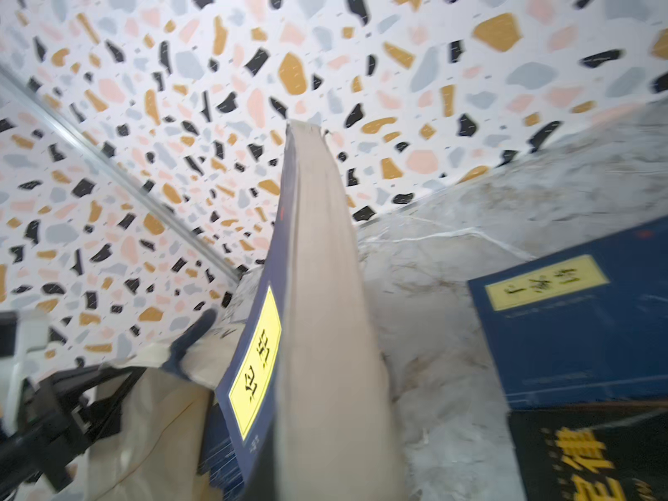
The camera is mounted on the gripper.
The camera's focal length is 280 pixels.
- distance camera to the spot at (8, 76): 59.3 cm
- Euclidean distance the spot at (158, 415) to the spot at (352, 39): 58.0 cm
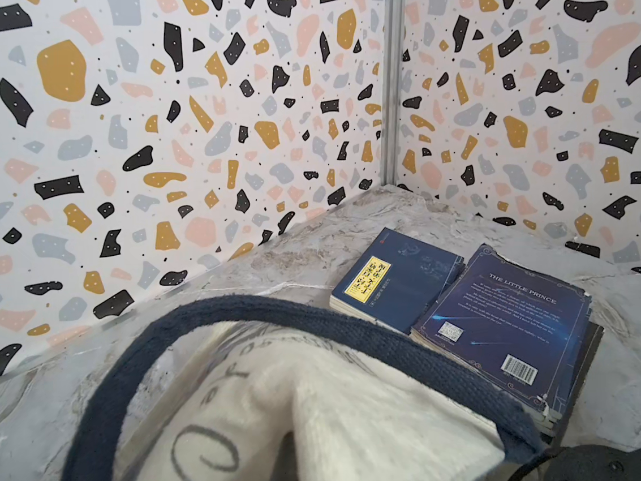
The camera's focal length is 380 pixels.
- distance camera to the spot at (21, 367): 52.3 cm
- Euclidean distance the spot at (464, 69) to the spot at (180, 250): 63.2 cm
